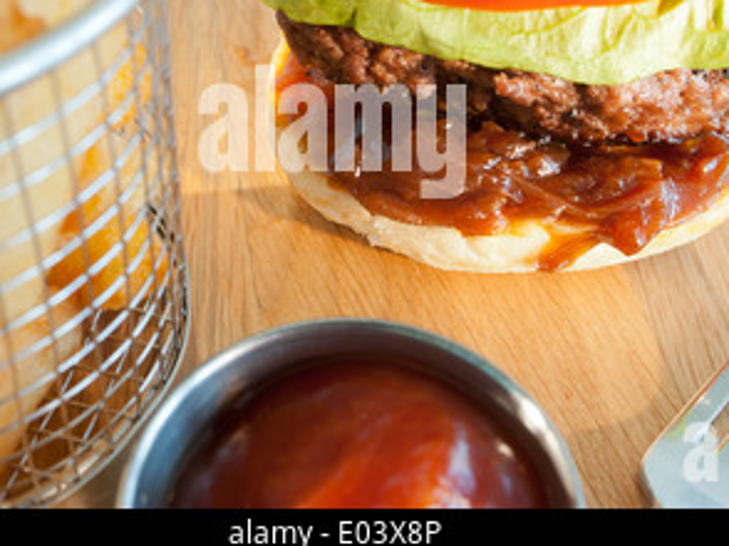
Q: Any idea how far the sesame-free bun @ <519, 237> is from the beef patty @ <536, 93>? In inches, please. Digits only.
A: 1.0
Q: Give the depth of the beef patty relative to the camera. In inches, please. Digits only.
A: 9.9
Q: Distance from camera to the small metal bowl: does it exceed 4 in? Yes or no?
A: yes
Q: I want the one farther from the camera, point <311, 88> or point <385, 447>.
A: point <311, 88>
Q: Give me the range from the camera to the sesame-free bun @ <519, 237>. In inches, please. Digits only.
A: 10.1
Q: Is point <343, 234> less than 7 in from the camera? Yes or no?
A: no
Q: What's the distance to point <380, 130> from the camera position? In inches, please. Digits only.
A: 10.4
